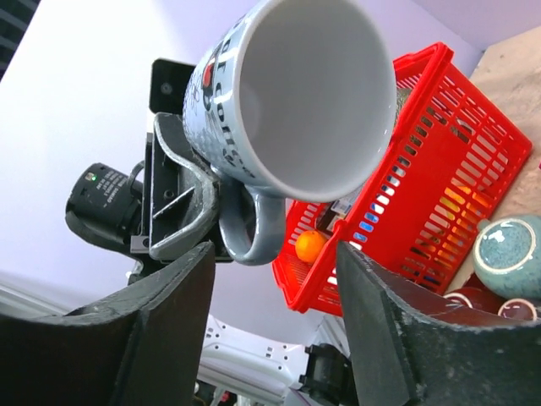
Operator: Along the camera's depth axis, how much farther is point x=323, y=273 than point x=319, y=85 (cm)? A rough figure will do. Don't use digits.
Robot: thirty-six centimetres
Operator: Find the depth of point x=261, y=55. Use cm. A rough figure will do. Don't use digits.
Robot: twelve centimetres
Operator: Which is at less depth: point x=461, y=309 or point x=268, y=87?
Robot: point x=461, y=309
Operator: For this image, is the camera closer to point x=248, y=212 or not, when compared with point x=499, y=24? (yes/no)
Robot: yes
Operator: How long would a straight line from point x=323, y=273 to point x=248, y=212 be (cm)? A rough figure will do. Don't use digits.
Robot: thirty-six centimetres
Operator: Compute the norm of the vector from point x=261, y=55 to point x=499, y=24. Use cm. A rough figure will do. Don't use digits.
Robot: eighty-four centimetres
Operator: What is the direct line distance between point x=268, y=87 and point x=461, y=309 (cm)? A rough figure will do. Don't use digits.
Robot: ten centimetres
